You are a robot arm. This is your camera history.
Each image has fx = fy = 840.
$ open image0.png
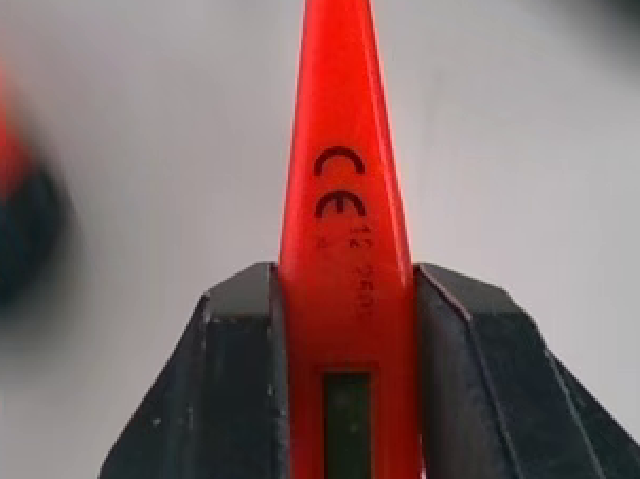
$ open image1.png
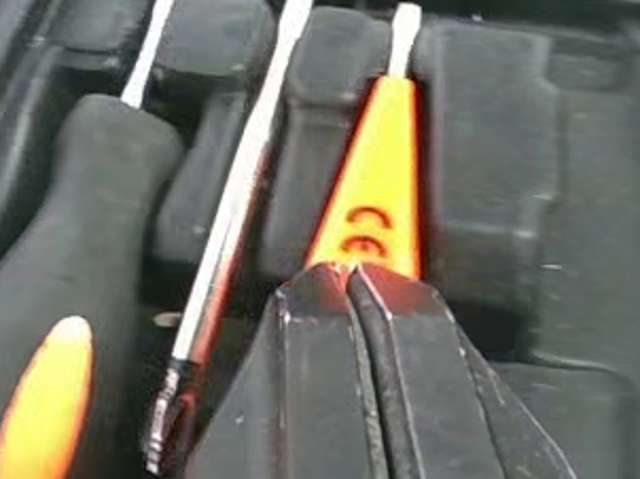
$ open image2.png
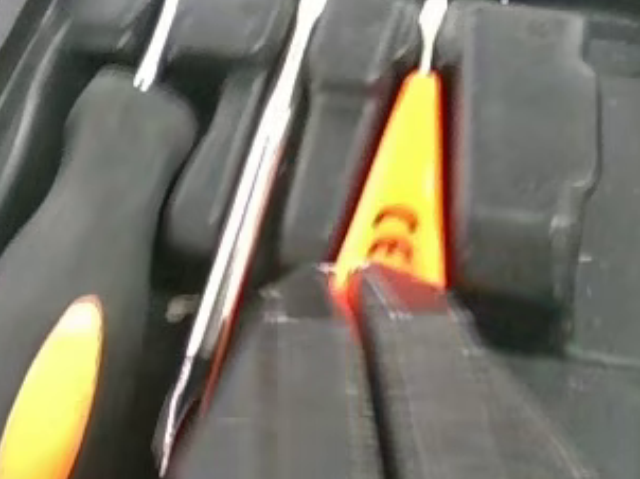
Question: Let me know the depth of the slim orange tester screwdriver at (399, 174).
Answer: 115 mm

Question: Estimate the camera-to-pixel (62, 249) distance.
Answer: 104 mm

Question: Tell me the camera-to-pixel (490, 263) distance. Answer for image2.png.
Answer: 110 mm

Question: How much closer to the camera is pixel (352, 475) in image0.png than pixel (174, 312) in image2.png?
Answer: 22 mm

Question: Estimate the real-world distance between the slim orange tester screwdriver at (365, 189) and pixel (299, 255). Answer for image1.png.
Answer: 13 mm

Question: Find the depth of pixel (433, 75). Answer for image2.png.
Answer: 128 mm

